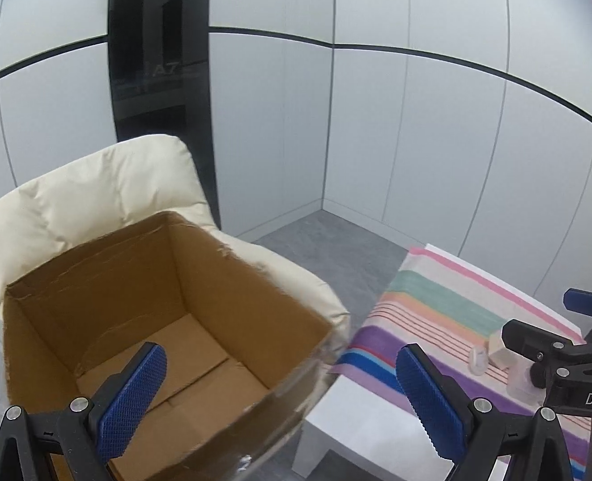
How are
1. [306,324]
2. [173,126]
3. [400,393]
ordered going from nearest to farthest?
[306,324], [400,393], [173,126]

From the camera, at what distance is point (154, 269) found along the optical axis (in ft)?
1.26

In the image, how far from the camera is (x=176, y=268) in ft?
1.37

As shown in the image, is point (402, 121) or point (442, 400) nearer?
point (442, 400)

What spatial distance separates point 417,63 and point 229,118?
88.1cm

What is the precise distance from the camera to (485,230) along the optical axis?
106.8cm

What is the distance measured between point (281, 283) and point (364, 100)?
3.978ft

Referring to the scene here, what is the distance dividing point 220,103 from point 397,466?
1150mm

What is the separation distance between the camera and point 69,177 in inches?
15.01

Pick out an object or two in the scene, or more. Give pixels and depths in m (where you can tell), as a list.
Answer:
- block (499, 345)
- cream armchair (72, 202): 0.385 m
- dark glass column (161, 77)

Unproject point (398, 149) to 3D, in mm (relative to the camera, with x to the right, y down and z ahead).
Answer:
(507, -460, 1250)

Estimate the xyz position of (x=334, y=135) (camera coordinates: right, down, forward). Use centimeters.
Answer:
(22.4, -60.0, 147.4)

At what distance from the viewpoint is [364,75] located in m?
1.19

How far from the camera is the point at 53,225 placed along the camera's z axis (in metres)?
0.36

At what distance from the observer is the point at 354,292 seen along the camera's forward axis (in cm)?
114.1

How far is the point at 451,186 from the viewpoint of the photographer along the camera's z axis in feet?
3.69

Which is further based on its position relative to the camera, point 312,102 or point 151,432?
point 312,102

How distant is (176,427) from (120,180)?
460mm
